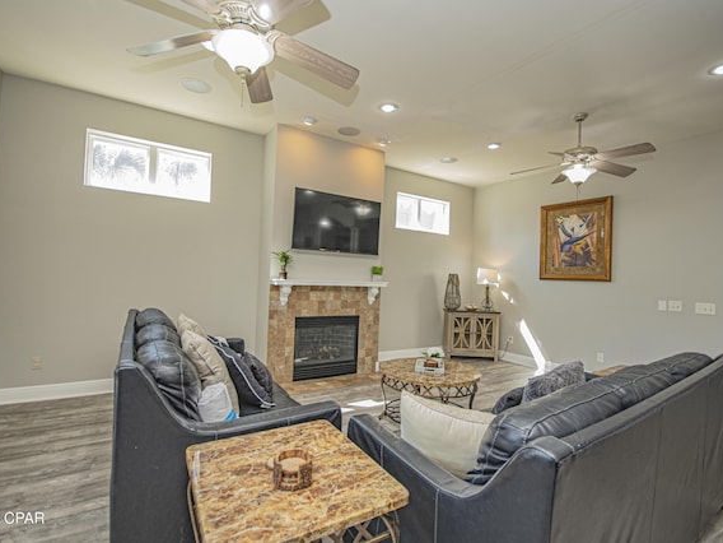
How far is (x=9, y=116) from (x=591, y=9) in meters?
4.86

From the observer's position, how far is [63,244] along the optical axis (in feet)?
12.1

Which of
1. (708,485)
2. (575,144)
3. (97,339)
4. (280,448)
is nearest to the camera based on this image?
(280,448)

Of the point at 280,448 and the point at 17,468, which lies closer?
the point at 280,448

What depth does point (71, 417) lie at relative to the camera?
322 cm

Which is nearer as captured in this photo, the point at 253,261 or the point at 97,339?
the point at 97,339

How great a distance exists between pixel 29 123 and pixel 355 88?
3.13m

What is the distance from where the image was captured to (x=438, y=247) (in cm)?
645

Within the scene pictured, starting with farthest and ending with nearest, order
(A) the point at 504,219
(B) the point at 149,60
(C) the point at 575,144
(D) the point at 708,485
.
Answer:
(A) the point at 504,219, (C) the point at 575,144, (B) the point at 149,60, (D) the point at 708,485

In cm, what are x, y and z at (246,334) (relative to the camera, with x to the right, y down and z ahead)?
(-145, 79, 467)

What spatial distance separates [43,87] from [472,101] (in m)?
4.16

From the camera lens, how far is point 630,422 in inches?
47.0

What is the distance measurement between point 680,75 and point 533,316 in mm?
3640

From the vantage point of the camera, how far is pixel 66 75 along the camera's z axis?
3.43 m

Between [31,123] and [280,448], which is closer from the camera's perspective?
[280,448]

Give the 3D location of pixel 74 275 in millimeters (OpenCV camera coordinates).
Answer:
(-2890, 44, 3727)

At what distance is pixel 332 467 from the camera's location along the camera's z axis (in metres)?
1.15

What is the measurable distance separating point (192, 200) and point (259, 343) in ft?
6.14

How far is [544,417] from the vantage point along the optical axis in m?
1.15

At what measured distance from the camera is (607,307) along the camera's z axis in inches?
194

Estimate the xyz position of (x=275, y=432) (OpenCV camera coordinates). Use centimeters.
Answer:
(-32, 61, 140)

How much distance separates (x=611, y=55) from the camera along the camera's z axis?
2.77 metres

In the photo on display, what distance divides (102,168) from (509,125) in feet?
14.4
